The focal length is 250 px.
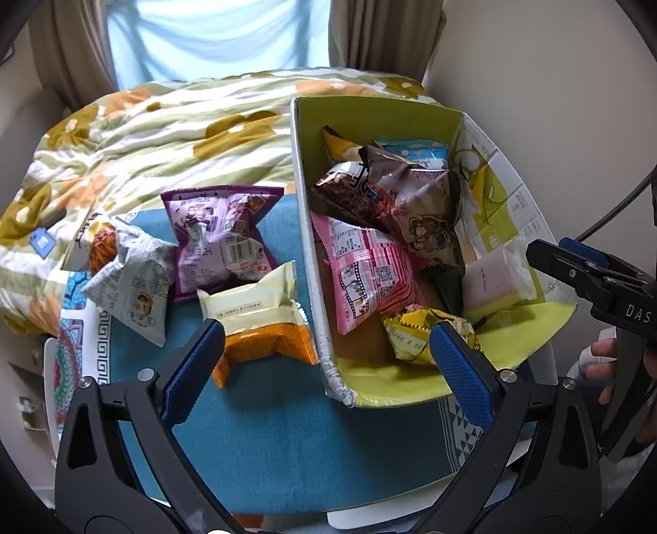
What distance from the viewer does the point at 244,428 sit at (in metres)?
0.19

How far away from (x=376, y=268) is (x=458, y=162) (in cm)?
22.5

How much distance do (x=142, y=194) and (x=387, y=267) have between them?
66.3 cm

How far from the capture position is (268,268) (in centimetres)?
25.5

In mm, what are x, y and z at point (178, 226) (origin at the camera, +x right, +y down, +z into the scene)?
(-157, -28, 230)

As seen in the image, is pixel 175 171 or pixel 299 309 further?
pixel 175 171

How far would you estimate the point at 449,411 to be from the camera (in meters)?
0.20

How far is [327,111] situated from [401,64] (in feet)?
3.97

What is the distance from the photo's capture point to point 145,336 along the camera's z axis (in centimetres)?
21.2

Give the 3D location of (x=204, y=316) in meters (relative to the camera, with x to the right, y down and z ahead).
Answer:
(-0.113, 0.057, 0.205)

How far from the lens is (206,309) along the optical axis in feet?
0.67

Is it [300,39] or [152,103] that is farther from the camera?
[300,39]

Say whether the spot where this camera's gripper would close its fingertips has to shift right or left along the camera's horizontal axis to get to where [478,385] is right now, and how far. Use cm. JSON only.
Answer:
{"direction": "right", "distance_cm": 4.9}

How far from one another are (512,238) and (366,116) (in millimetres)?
224

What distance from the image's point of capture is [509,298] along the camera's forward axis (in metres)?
0.18

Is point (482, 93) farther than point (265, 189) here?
Yes

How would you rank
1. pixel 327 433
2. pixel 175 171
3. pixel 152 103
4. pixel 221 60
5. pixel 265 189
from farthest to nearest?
pixel 221 60 → pixel 152 103 → pixel 175 171 → pixel 265 189 → pixel 327 433

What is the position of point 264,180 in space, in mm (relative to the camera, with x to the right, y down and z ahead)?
(-149, -168, 558)

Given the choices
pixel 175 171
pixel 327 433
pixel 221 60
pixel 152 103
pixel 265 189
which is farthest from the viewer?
pixel 221 60

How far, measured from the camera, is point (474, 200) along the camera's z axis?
289 mm

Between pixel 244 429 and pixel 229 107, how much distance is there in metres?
0.87

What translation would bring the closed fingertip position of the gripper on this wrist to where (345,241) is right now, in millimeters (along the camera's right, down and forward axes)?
(15, -45, 89)

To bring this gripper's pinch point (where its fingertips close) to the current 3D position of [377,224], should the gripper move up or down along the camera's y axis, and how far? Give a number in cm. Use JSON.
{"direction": "up", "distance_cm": 6.1}

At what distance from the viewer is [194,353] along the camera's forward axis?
0.261ft

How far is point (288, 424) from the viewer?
200 mm

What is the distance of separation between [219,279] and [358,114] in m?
0.24

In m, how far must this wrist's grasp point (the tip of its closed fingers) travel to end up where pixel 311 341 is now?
0.10
